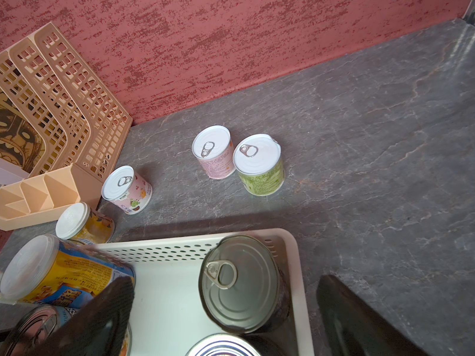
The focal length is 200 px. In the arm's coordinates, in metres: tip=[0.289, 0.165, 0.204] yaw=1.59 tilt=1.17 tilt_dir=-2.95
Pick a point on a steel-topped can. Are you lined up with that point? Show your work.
Steel-topped can: at (242, 286)
Where the gripper would land if it went straight down: (264, 311)
Offset right in the picture ≈ -0.017 m
Offset up in the picture ≈ 0.018 m
Picture right, in the arm's axes = (cos(yaw), sin(yaw)) = (cos(1.59), sin(1.59)) = (-0.019, 1.000)
Picture up, in the arm's axes = (-sin(yaw), cos(yaw)) = (-1.000, -0.019)
Move = offset right · picture right + offset up · picture up = -0.017 · (-0.019, 1.000) + 0.018 · (-1.000, -0.019) = (-0.018, -0.017) m
Goal = tip + move = (0.289, 0.165) + (-0.018, -0.017) = (0.271, 0.148) m
Distance to move = √((-0.018)² + (-0.017)²) = 0.025 m
Lined up (within 0.02 m)? 0.025 ≥ 0.02, so no
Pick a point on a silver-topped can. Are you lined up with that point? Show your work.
Silver-topped can: at (258, 161)
Where the gripper would land if it went straight down: (264, 311)
Offset right in the picture ≈ 0.005 m, after correcting for the viewing angle (in raw pixels, the point is left of the landing spot)
Offset up in the picture ≈ 0.186 m
Picture right, in the arm's axes = (cos(yaw), sin(yaw)) = (cos(1.59), sin(1.59)) = (-0.019, 1.000)
Picture up, in the arm's axes = (-sin(yaw), cos(yaw)) = (-1.000, -0.019)
Move = offset right · picture right + offset up · picture up = 0.005 · (-0.019, 1.000) + 0.186 · (-1.000, -0.019) = (-0.186, 0.001) m
Goal = tip + move = (0.289, 0.165) + (-0.186, 0.001) = (0.103, 0.166) m
Distance to move = √((-0.186)² + 0.001²) = 0.186 m
Lined up (within 0.02 m)? 0.186 ≥ 0.02, so no
